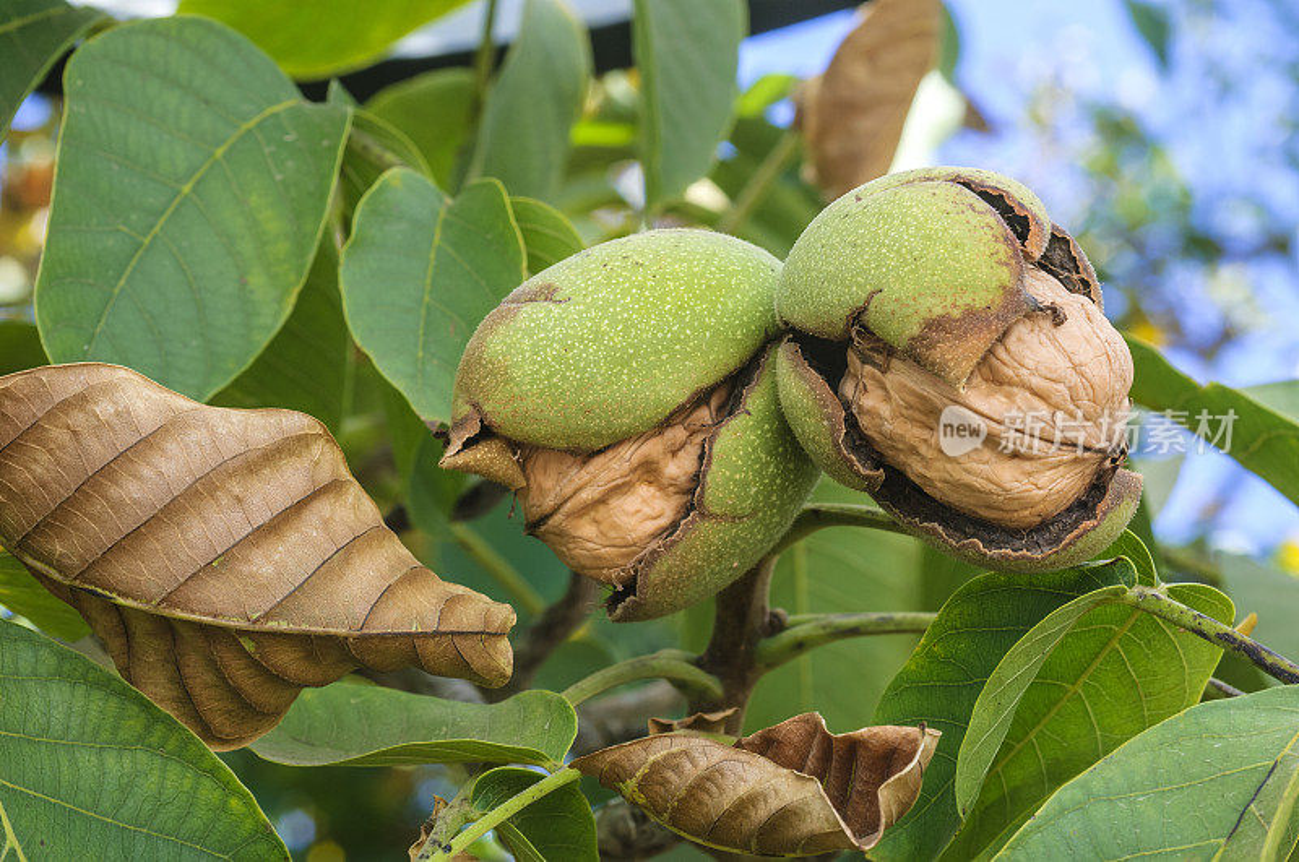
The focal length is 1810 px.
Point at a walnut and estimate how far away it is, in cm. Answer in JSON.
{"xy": [1012, 403], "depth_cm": 22.7}
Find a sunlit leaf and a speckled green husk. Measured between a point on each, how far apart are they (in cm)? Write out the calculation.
Sunlit leaf: pixel (182, 203), depth ≈ 28.7 cm
Speckled green husk: pixel (939, 323), depth ≈ 22.2 cm
Difference across the image ≈ 11.2 cm
Depth difference = 28.7 − 22.2 = 6.5 cm
Straight-line distance = √(difference across the image² + depth difference²) = √(11.2² + 6.5²) = 12.9 cm
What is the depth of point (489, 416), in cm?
23.9
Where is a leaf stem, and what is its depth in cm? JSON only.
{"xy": [833, 632], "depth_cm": 27.9}
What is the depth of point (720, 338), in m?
0.241
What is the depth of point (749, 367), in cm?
24.7
